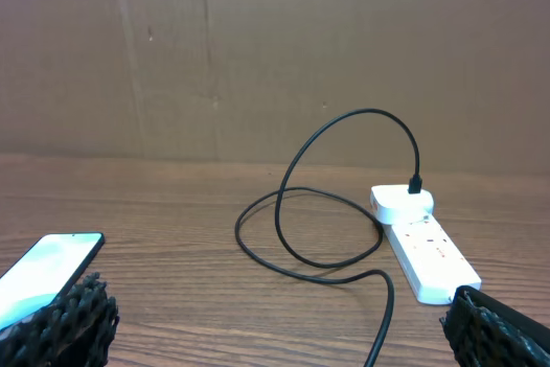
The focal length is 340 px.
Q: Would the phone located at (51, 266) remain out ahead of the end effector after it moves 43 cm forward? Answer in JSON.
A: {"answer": false}
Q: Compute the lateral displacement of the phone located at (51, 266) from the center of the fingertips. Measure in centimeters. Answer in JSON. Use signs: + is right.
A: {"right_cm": -25.5}
